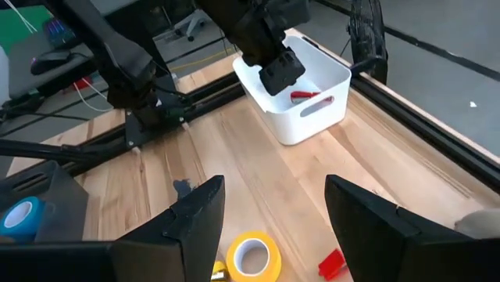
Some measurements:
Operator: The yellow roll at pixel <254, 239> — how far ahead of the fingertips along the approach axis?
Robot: Approx. 14.4 centimetres
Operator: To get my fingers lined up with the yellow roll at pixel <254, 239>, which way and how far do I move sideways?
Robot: Left 1.2 centimetres
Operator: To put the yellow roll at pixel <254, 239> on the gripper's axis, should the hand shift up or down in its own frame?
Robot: Down
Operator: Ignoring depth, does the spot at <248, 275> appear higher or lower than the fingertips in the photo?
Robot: Lower
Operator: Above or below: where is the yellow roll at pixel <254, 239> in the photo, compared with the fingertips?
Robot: Below
